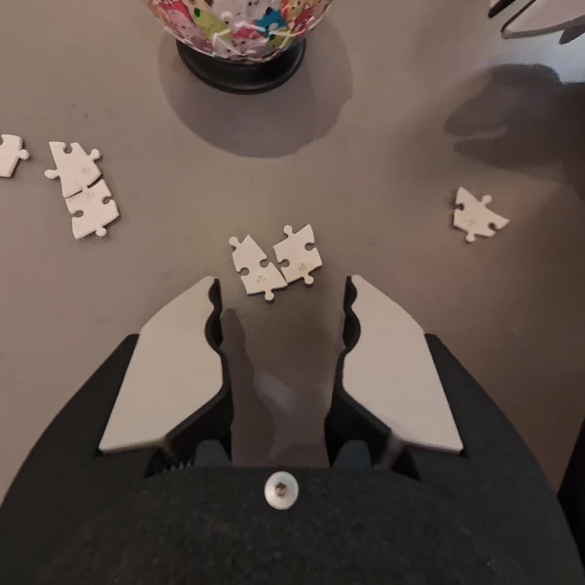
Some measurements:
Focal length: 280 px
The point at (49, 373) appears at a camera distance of 15.2 centimeters.
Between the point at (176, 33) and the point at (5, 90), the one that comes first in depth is the point at (176, 33).
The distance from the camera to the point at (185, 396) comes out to 6.9 centimeters.
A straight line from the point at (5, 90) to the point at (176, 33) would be 12.5 centimeters long.
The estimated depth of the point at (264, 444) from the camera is 15.8 centimeters.
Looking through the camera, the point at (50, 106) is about 17.8 centimeters away.
